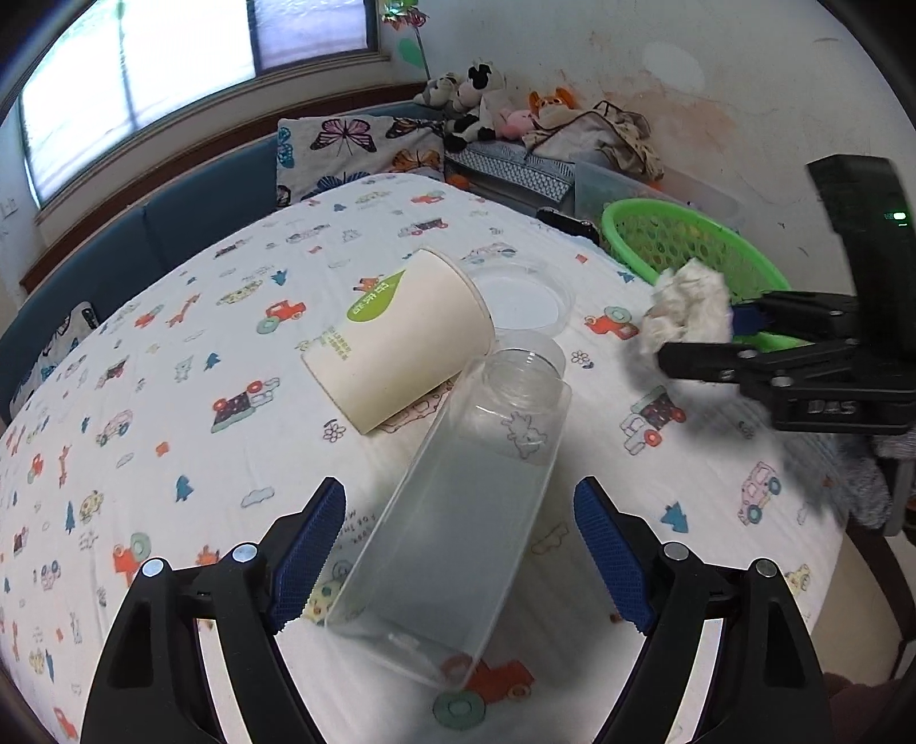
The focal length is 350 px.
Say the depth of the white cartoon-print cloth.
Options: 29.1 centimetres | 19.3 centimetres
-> 19.3 centimetres
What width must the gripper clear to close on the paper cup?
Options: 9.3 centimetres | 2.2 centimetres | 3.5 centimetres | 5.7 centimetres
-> 5.7 centimetres
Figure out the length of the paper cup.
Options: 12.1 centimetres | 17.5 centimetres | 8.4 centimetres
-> 8.4 centimetres
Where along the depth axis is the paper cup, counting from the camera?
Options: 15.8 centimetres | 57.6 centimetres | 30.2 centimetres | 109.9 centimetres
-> 15.8 centimetres
